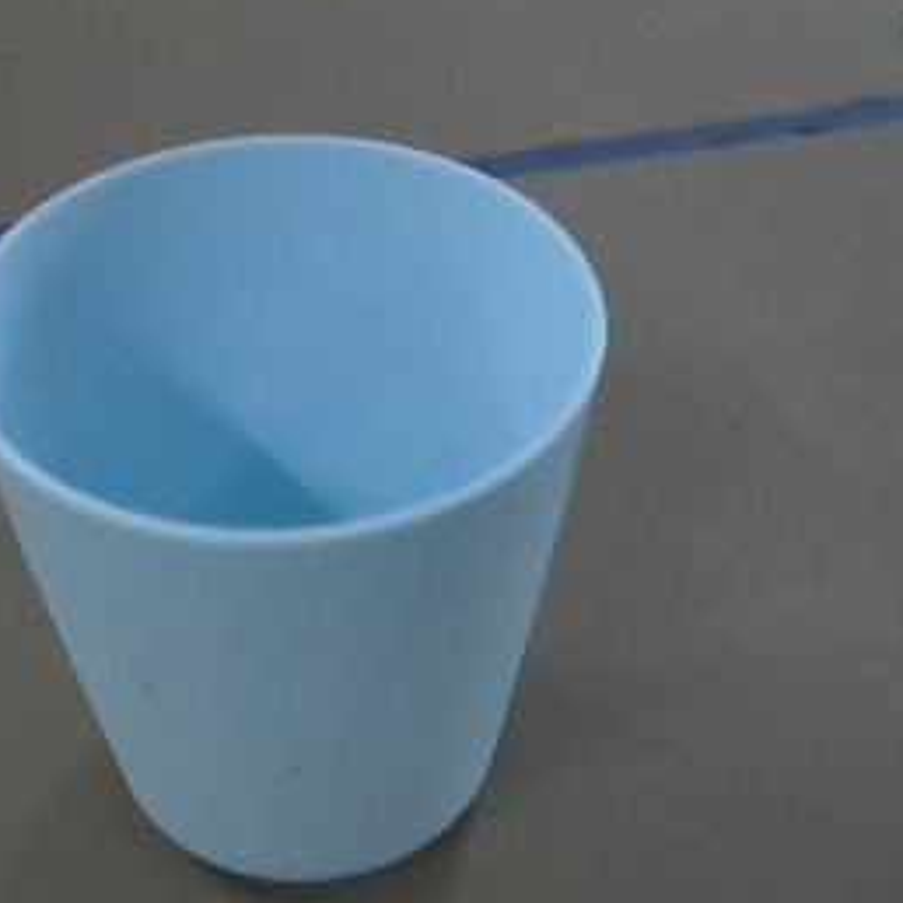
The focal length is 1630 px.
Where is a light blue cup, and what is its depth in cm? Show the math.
Location: (274, 379)
Edges: (196, 145), (470, 800)
Size in pixels = √((470 - 196)² + (800 - 145)²) = 710 px
Actual size ≈ 10.1 cm
Distance = focal length × actual size / size in pixels = 1630 × 10.1 / 710 = 23.2 cm
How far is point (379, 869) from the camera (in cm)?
24.4
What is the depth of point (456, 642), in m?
0.205
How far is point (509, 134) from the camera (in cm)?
37.6
